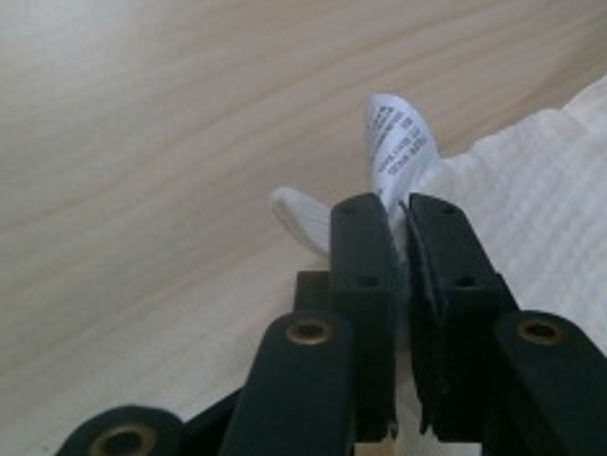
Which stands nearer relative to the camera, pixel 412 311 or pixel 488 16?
pixel 412 311

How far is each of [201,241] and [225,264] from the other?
1.0cm

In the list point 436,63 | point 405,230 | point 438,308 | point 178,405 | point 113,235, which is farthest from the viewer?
point 436,63

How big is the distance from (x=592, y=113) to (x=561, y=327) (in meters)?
0.171

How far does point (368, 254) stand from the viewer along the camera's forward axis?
0.089 meters

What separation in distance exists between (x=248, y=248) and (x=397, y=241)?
0.065 metres

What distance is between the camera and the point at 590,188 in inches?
7.54

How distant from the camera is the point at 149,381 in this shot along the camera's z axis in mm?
142

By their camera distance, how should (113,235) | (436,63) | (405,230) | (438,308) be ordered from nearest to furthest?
1. (438,308)
2. (405,230)
3. (113,235)
4. (436,63)

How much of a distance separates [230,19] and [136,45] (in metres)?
0.039

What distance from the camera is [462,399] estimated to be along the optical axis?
78 millimetres

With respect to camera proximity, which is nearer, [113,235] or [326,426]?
[326,426]

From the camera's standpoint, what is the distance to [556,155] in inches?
7.64

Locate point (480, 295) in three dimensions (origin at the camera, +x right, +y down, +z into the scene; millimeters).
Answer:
(24, 9, 76)

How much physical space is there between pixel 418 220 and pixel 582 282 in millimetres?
103

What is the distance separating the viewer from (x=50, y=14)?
0.671 ft

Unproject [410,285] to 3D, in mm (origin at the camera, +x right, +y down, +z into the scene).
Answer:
(18, 10, 97)

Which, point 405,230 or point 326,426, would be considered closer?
point 326,426

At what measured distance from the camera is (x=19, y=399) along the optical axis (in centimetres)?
13.5

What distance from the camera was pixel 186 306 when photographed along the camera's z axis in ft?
0.506

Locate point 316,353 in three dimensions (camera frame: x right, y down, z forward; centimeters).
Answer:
(0.2, 1.5, 6.9)

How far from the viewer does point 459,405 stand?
78 mm

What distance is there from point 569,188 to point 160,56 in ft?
0.497
